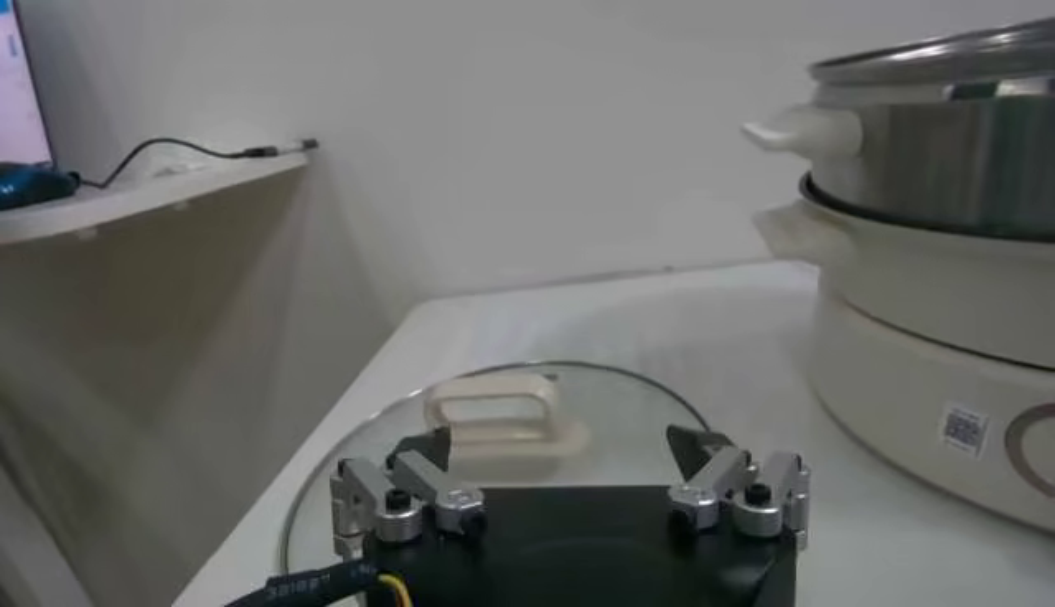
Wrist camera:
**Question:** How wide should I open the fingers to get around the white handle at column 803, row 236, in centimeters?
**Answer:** around 3.0 centimeters

